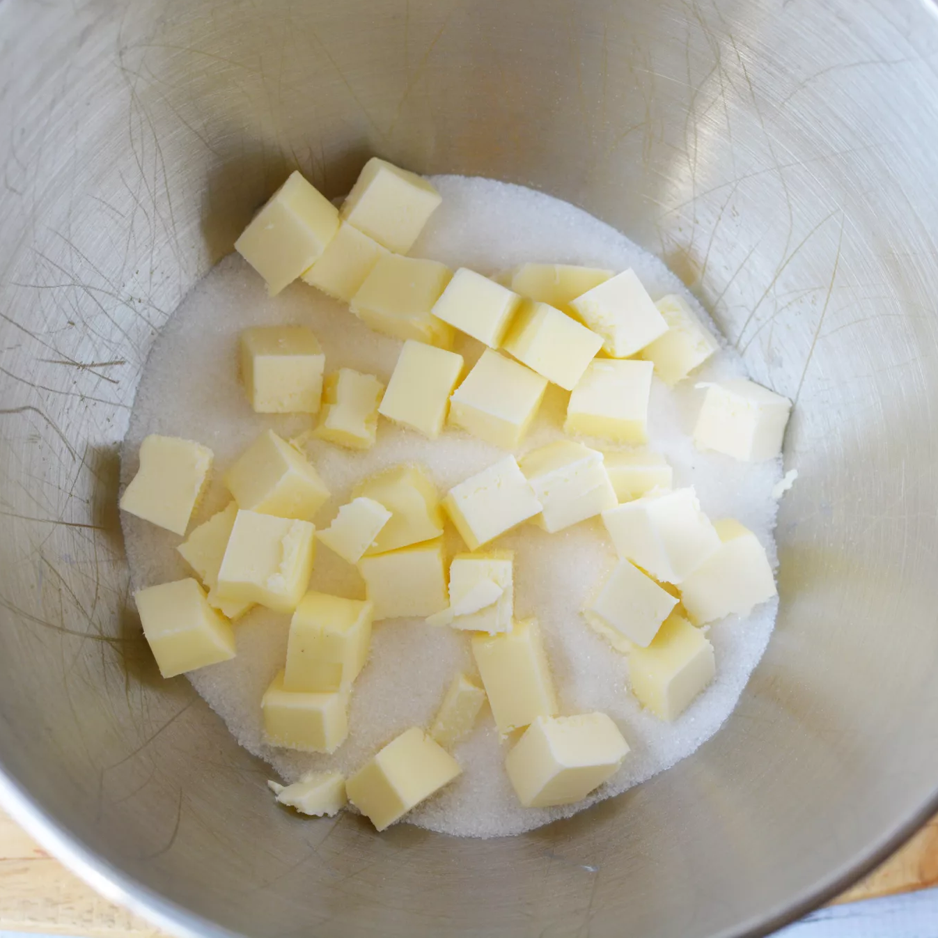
Before the grasp: does the butter cube near (565, 759) fit within a 1 cm grip aperture?

no

